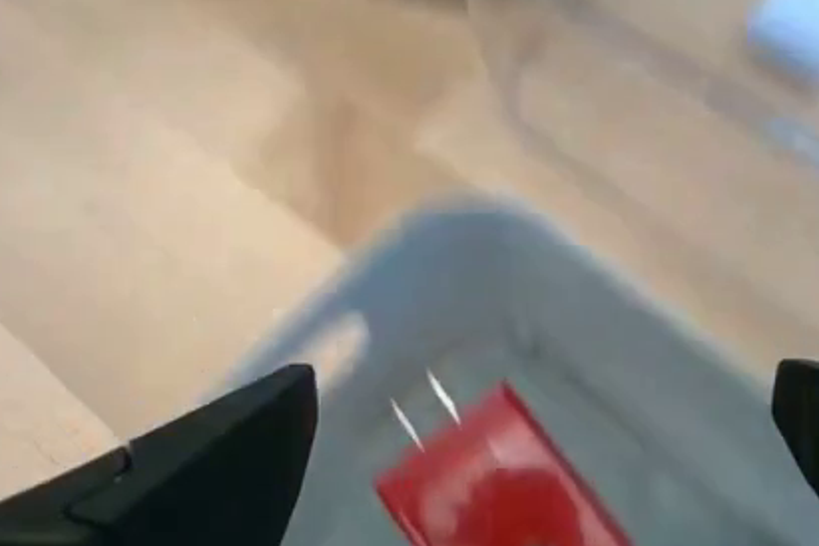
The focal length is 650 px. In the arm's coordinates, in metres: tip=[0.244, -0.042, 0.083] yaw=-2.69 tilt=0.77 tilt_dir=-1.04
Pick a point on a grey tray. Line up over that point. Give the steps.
Grey tray: pixel (455, 275)
Where the gripper would land: (553, 454)
Error right in the image ≈ -0.025 m
Error up in the image ≈ 0.043 m
Image right, in the arm's axes = (cos(yaw), sin(yaw)) = (cos(-2.69), sin(-2.69)) = (-0.900, -0.436)
Image up, in the arm's axes = (-sin(yaw), cos(yaw)) = (0.436, -0.900)
Move = error right × image right + error up × image up = -0.025 × (-0.900, -0.436) + 0.043 × (0.436, -0.900) = (0.041, -0.028) m
Goal = tip + move = (0.244, -0.042) + (0.041, -0.028) = (0.285, -0.070) m
Distance to move = √(0.041² + (-0.028)²) = 0.050 m
Lined up before moving (within 0.02 m)? 0.050 ≥ 0.02, so no
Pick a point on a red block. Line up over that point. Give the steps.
Red block: pixel (501, 511)
Where the gripper would land: (553, 454)
Error right in the image ≈ -0.014 m
Error up in the image ≈ -0.014 m
Image right, in the arm's axes = (cos(yaw), sin(yaw)) = (cos(-2.69), sin(-2.69)) = (-0.900, -0.436)
Image up, in the arm's axes = (-sin(yaw), cos(yaw)) = (0.436, -0.900)
Move = error right × image right + error up × image up = -0.014 × (-0.900, -0.436) + (-0.014) × (0.436, -0.900) = (0.006, 0.019) m
Goal = tip + move = (0.244, -0.042) + (0.006, 0.019) = (0.250, -0.023) m
Distance to move = √(0.006² + 0.019²) = 0.01992 m
Lined up before moving (within 0.02 m)? 0.01992 < 0.02, so yes
